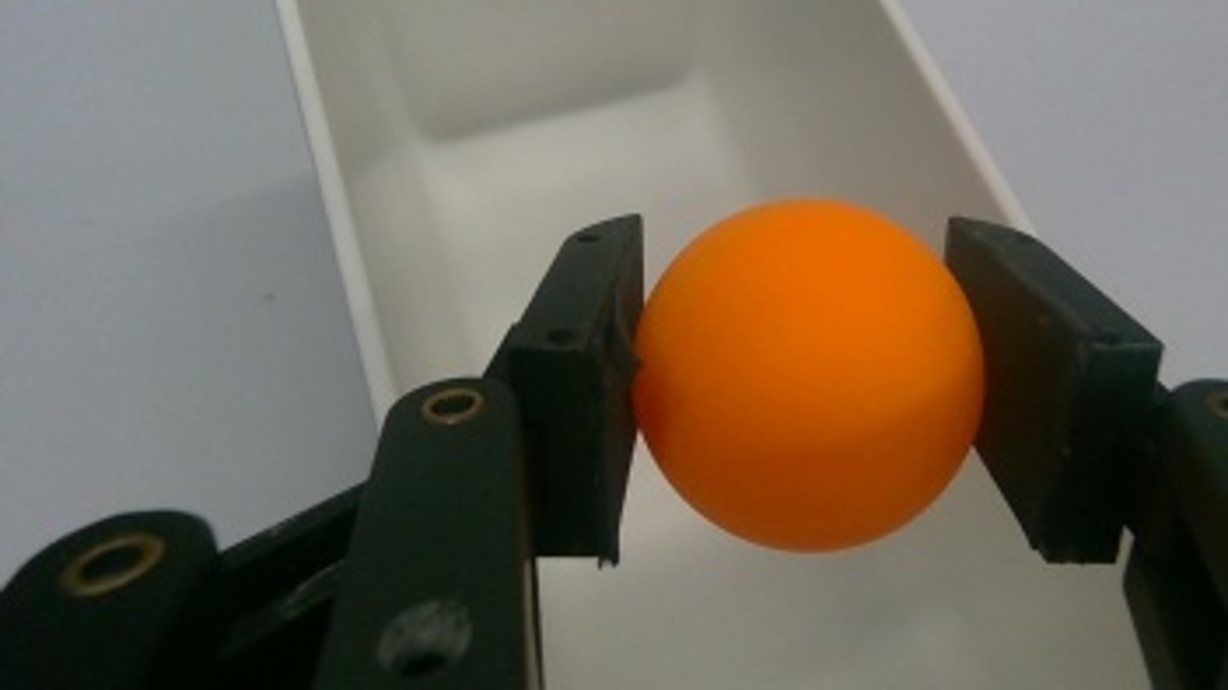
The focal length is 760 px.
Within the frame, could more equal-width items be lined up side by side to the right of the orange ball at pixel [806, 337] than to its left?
no

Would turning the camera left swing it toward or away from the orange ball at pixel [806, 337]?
away from

